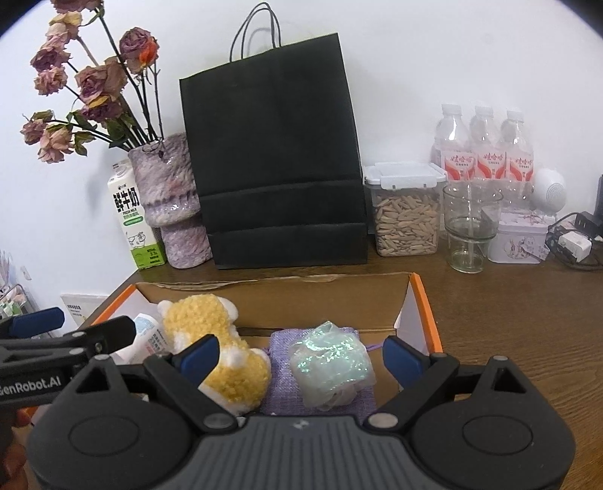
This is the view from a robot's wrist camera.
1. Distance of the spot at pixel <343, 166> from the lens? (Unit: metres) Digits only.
0.34
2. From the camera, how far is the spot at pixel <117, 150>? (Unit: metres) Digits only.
0.51
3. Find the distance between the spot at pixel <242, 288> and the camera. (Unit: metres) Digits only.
0.28
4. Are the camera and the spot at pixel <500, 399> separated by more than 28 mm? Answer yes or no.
yes
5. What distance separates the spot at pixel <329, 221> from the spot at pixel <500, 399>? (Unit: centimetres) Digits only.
35
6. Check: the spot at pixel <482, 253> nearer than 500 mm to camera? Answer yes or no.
yes
